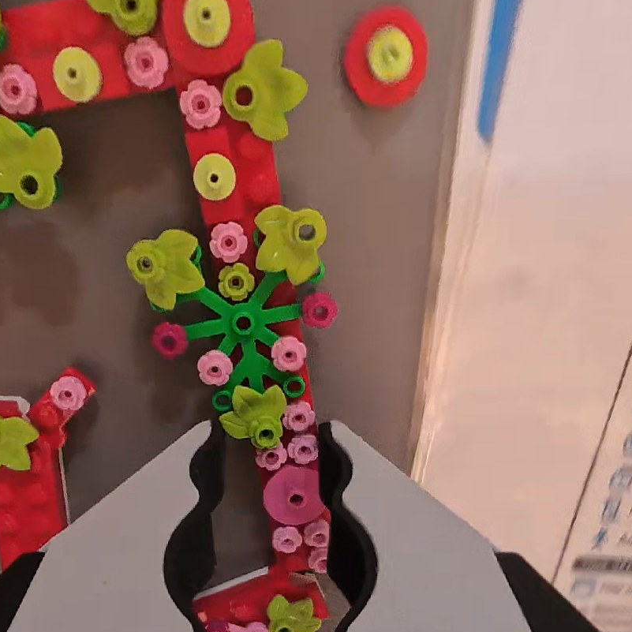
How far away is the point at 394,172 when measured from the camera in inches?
5.80

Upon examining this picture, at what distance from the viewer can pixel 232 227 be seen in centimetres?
13.3

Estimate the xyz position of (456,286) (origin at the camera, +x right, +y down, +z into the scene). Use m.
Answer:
(0.031, -0.004, 0.153)

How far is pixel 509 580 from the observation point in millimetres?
85

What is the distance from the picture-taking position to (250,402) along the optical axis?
13.9 centimetres

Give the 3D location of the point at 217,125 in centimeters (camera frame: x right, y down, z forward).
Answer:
(-1.9, -3.3, 13.2)

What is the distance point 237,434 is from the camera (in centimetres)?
14.1

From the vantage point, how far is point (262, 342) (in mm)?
140

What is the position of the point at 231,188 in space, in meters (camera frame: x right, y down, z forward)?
(-0.017, -0.022, 0.132)

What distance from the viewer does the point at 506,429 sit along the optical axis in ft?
0.531

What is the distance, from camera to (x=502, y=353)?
0.517ft

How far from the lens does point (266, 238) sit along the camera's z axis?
13.4cm
